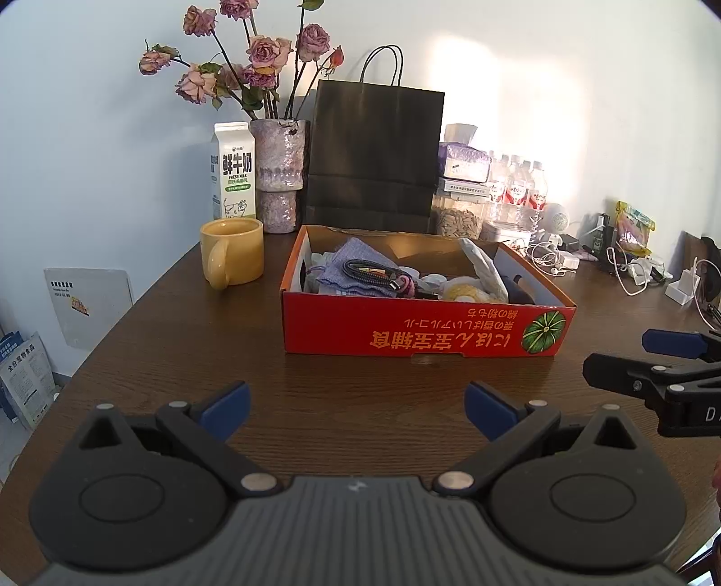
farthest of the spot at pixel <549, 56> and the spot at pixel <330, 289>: The spot at pixel <549, 56>.
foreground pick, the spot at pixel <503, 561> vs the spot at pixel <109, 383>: The spot at pixel <503, 561>.
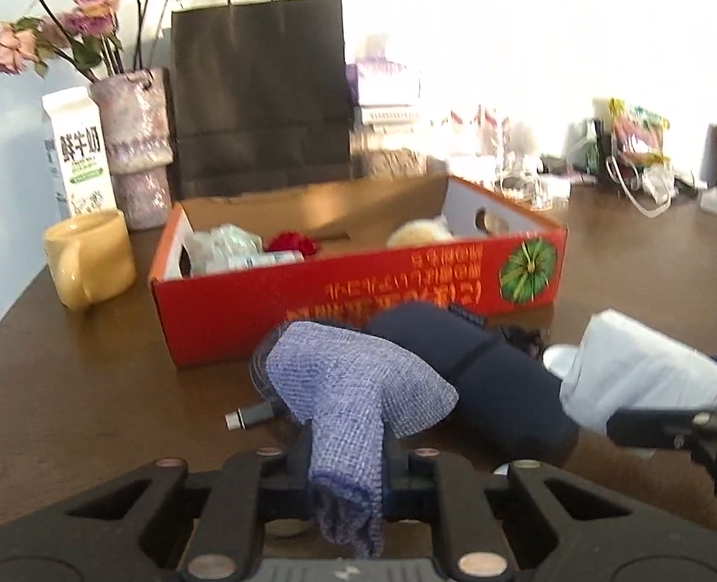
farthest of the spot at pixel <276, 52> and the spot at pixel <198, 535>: The spot at pixel <276, 52>.
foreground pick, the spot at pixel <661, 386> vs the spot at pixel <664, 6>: The spot at pixel <661, 386>.
